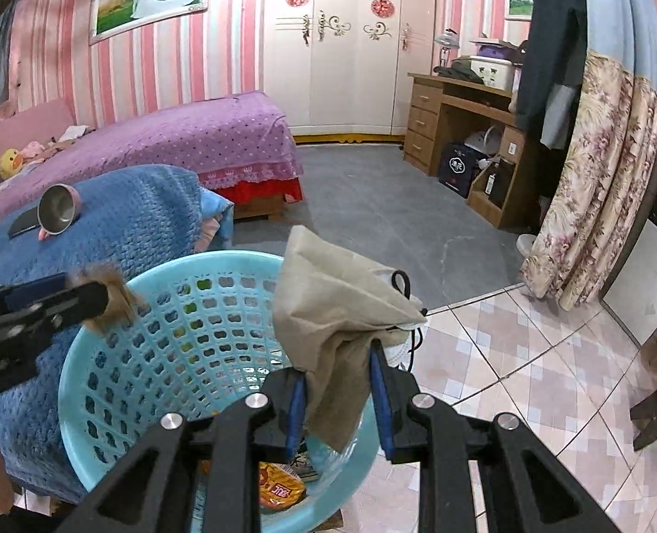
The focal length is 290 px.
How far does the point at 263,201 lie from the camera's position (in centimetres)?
119.5

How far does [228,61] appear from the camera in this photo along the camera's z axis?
2.159 metres

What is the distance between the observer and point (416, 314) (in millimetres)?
113

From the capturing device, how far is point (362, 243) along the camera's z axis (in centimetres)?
117.0

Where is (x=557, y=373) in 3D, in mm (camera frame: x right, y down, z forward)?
(736, 341, 648)

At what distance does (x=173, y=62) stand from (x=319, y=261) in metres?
3.160

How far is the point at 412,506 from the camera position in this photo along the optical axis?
0.413 m

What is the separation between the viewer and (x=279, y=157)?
1.031m

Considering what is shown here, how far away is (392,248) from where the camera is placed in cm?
114.8

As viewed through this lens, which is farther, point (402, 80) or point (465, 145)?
point (402, 80)

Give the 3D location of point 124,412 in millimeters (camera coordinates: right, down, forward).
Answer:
(-196, 137, 192)

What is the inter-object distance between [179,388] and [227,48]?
3030mm

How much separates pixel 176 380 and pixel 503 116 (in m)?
1.596

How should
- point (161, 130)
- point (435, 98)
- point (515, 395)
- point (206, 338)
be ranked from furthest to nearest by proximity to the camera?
1. point (435, 98)
2. point (161, 130)
3. point (515, 395)
4. point (206, 338)

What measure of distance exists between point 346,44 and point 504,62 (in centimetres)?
131.9

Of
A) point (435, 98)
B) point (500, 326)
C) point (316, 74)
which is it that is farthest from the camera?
point (316, 74)

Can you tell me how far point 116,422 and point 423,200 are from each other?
5.351 ft

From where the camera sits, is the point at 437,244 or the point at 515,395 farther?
the point at 437,244

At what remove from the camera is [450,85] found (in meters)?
1.437

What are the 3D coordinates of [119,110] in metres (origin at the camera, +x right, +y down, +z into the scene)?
(-2.199, -1.647, 2.032)

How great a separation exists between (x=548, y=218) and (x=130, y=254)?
1.110m

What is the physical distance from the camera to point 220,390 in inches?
13.39

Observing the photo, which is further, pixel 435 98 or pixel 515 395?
pixel 435 98
